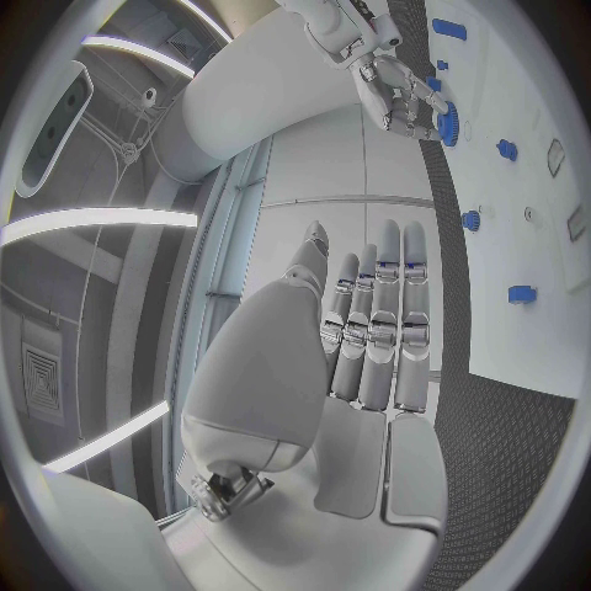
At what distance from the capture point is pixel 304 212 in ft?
3.894

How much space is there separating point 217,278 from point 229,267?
0.707 ft

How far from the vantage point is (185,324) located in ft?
5.402

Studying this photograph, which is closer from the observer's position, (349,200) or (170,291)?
(349,200)

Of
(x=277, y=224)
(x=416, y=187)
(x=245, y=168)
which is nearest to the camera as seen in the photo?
(x=416, y=187)

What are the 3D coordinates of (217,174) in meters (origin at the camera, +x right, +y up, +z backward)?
(-1.023, 1.263, -1.752)

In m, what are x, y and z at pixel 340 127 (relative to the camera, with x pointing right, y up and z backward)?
(0.375, 1.230, -1.175)

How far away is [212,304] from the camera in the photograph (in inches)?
74.95

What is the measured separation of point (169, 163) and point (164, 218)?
73.2cm

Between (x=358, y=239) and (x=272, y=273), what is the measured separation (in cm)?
62.4

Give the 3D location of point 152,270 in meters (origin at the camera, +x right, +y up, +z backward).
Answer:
(-1.763, 0.280, -1.559)

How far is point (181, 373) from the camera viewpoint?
1.592 meters

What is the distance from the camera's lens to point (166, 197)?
1.618 metres

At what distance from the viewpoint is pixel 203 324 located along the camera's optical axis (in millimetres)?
1856

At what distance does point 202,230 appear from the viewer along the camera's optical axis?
5.650 ft

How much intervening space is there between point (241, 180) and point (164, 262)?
4.433 feet

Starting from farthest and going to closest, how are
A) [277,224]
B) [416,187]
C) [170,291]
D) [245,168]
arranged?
1. [245,168]
2. [170,291]
3. [277,224]
4. [416,187]

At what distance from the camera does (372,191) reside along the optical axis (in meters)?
1.001

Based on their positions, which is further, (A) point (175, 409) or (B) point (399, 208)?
(A) point (175, 409)

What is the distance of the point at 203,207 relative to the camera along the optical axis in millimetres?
1711

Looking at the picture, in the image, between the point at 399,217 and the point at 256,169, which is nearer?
the point at 399,217

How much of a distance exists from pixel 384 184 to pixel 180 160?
7.060ft

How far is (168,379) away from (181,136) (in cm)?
208.6
